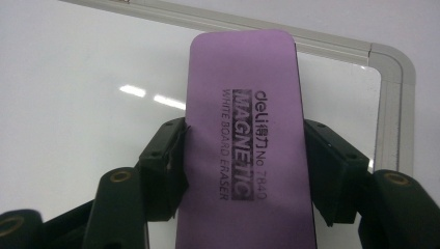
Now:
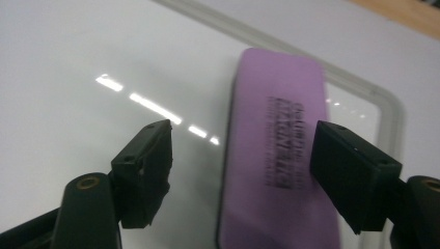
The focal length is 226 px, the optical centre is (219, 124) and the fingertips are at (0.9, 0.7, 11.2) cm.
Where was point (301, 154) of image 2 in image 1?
[264, 156]
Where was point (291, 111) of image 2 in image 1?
[251, 103]
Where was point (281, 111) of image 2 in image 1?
[239, 105]
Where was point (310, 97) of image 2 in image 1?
[278, 80]
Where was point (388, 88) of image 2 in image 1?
[393, 44]
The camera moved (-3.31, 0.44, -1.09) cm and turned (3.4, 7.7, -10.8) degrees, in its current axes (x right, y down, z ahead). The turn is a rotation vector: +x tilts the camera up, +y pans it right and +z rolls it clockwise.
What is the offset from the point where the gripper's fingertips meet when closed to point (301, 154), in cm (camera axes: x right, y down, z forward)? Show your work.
Same point in image 1: (264, 156)
Lens distortion: small
With the camera's turn undone = (264, 156) rotated by (-3.4, -7.7, 10.8) degrees = (226, 174)
Disparity in x = 226 - 301 = -75 px
Pixels from centre = 226 - 219 = 7 px
Depth = (focal length * move right - pixels from centre * move ahead) / disparity = (226 * (-3.31) - 7 * (-1.09)) / (-75) = (-748.06 - (-7.63)) / (-75) = -740.43 / (-75) = 9.9 cm
Right of the camera = (x - centre x) * depth / focal length = (301 - 219) * 9.9 / 226 = 3.6 cm
Down from the camera = (y - centre y) * depth / focal length = (154 - 124) * 9.9 / 226 = 1.3 cm
From the fingertips = (right, down, depth) - fingertips = (3.6, 1.3, 9.9) - (0.9, 0.7, 11.2) = (2.7, 0.6, -1.3) cm
If I closed now, would that point be between the fingertips? maybe
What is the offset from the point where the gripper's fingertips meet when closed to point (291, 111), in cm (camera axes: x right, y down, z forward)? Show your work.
Same point in image 1: (251, 103)
Lens distortion: small
With the camera's turn undone = (251, 103) rotated by (-3.4, -7.7, 10.8) degrees = (223, 120)
Disparity in x = 223 - 291 = -68 px
Pixels from centre = 223 - 219 = 4 px
Depth = (focal length * move right - pixels from centre * move ahead) / disparity = (226 * (-3.31) - 4 * (-1.09)) / (-68) = (-748.06 - (-4.36)) / (-68) = -743.7 / (-68) = 10.9 cm
Right of the camera = (x - centre x) * depth / focal length = (291 - 219) * 10.9 / 226 = 3.5 cm
Down from the camera = (y - centre y) * depth / focal length = (111 - 124) * 10.9 / 226 = -0.6 cm
From the fingertips = (right, down, depth) - fingertips = (3.5, -0.6, 10.9) - (0.9, 0.7, 11.2) = (2.6, -1.3, -0.3) cm
If I closed now, would that point be between the fingertips? maybe
